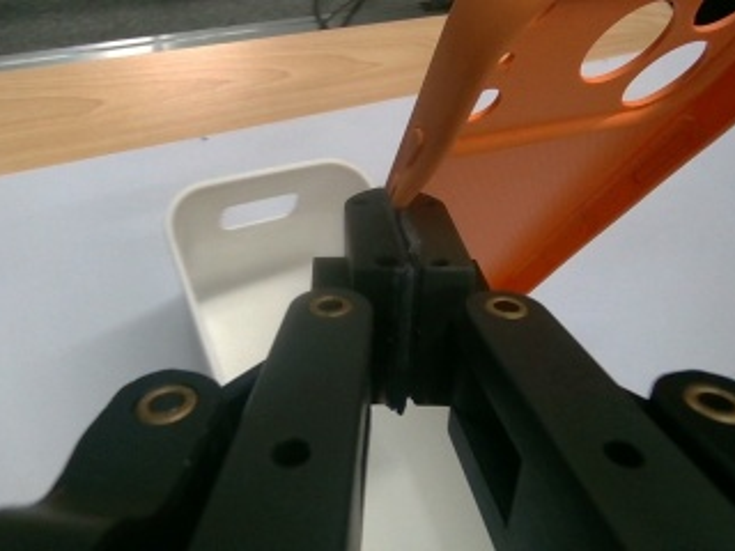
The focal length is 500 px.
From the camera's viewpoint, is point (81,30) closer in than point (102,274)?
No

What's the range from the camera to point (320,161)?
234 mm

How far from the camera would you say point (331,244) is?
304 mm

